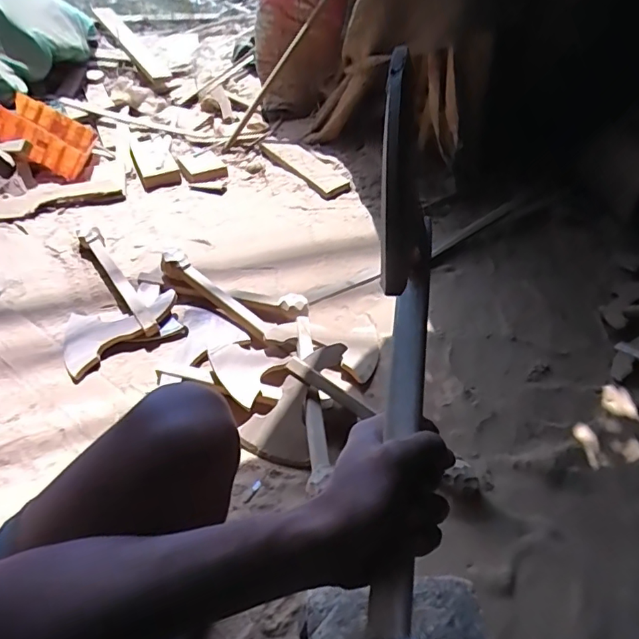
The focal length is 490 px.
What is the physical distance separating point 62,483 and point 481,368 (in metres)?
0.82

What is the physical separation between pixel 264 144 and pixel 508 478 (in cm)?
108.3

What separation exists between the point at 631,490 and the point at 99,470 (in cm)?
89.9

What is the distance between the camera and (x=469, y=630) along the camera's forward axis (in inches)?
22.39

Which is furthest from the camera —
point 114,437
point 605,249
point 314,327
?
point 605,249

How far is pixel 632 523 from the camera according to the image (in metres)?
0.81

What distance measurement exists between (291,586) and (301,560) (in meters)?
0.03

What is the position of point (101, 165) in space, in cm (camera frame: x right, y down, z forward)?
(-60.7, -43.0, 136.1)

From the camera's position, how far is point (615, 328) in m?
1.09

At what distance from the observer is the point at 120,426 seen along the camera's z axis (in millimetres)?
371

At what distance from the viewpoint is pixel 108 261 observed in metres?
1.08

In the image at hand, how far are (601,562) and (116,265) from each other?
1074 mm

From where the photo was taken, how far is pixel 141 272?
1.07 meters

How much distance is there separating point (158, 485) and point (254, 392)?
1.596 ft

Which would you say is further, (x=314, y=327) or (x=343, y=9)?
(x=343, y=9)

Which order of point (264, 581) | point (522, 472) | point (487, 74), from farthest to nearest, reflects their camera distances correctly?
1. point (487, 74)
2. point (522, 472)
3. point (264, 581)

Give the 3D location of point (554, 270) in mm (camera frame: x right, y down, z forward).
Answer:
(584, -121, 1215)

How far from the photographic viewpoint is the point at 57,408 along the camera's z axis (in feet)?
2.88

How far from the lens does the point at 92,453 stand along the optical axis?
376 mm

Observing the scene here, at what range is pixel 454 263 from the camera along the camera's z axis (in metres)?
1.18

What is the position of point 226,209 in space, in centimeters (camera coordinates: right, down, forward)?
(-24.1, -28.4, 125.9)

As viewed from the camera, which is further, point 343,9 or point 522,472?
point 343,9

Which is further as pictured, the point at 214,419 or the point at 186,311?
the point at 186,311
